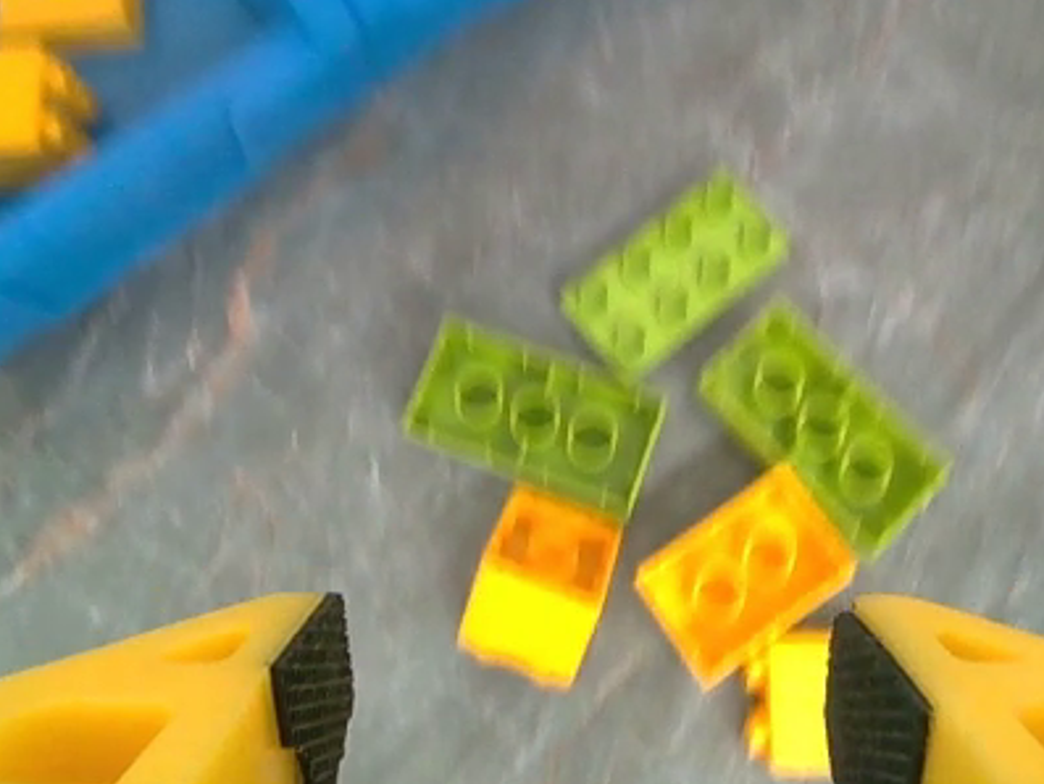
If the robot must leave behind whichever item appears nearer the bottom of the photo, which of the small orange lego near (543,582) or the long lime green lego near (700,256) does it take?
The long lime green lego
Which side of the long lime green lego near (700,256), right or left, should a spoon go if it must sit between the long lime green lego near (700,256) and the small orange lego near (543,582) in the picture?
Left
If the photo is revealed on screen with a downward wipe, which of the small orange lego near (543,582) or the long lime green lego near (700,256) shows up first?
The long lime green lego
If I poke the small square orange plastic brick near (763,559) on its left side, will it slide toward the centre of the photo?
No
